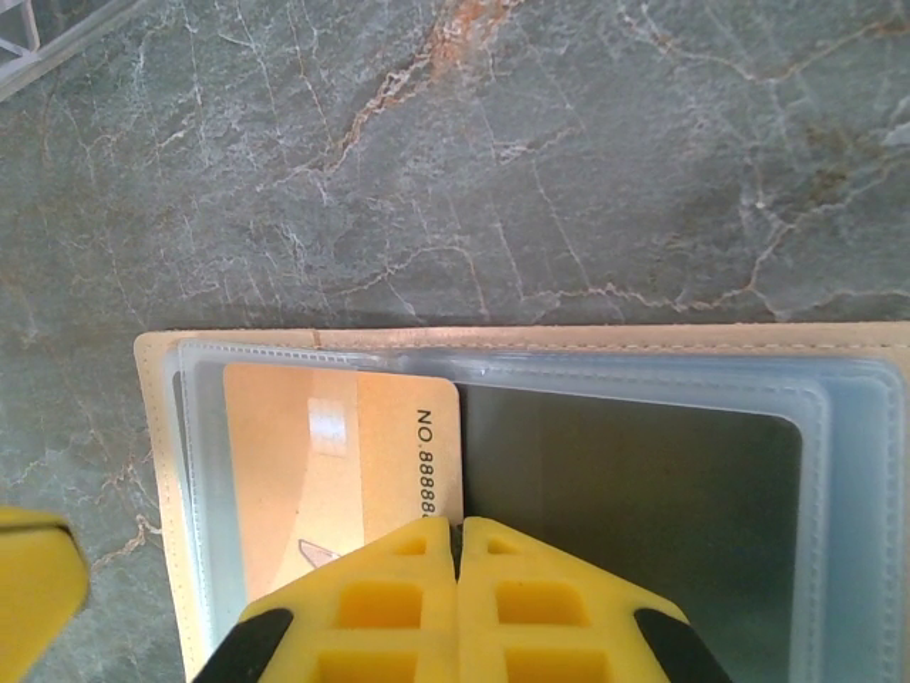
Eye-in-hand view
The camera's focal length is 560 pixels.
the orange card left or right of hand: left
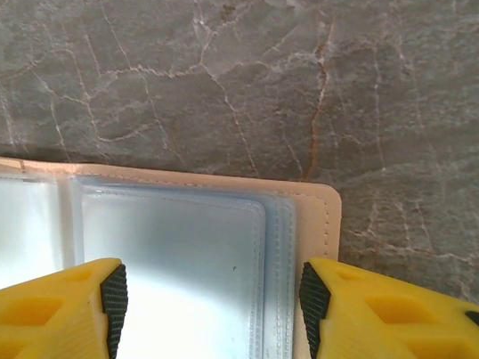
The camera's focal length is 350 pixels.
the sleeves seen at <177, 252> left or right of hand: left
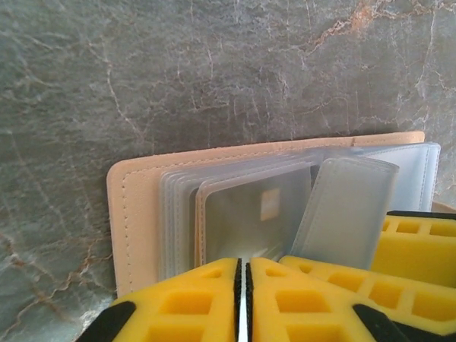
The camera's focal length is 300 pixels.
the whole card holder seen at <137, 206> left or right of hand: left
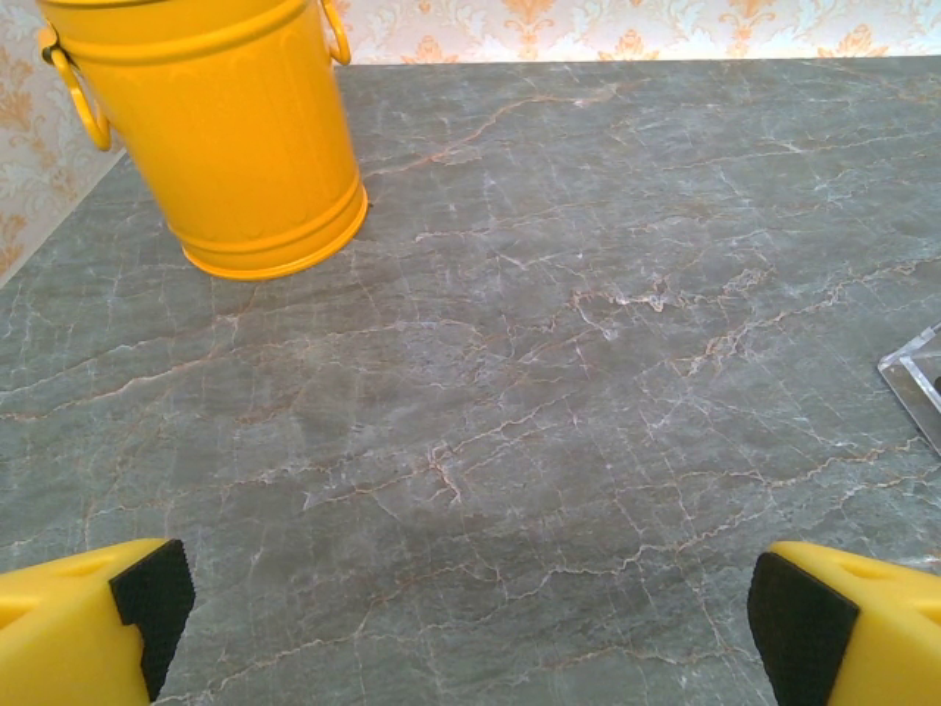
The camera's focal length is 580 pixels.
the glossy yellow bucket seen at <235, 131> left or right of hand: left
